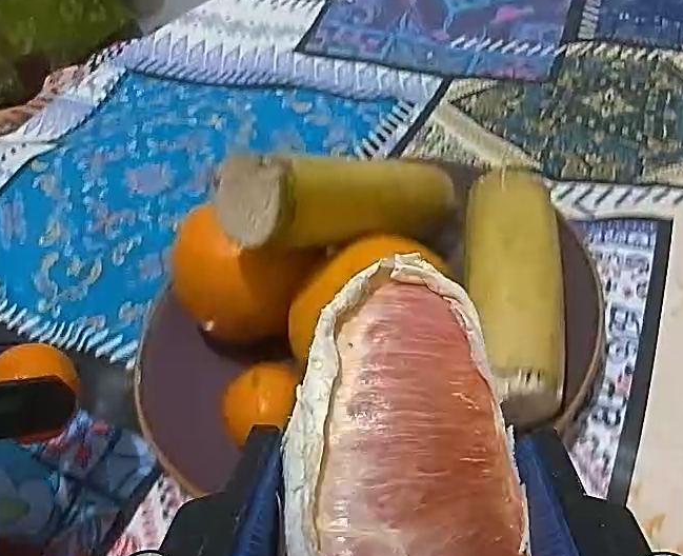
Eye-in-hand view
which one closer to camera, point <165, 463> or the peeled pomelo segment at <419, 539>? the peeled pomelo segment at <419, 539>
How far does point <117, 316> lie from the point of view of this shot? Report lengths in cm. roughly 31.1 cm
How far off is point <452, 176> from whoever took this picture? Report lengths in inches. roughly 11.8 in
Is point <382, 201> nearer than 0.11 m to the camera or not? no
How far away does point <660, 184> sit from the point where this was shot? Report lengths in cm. roughly 30.7 cm
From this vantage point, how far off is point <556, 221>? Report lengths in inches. roughly 9.7 in
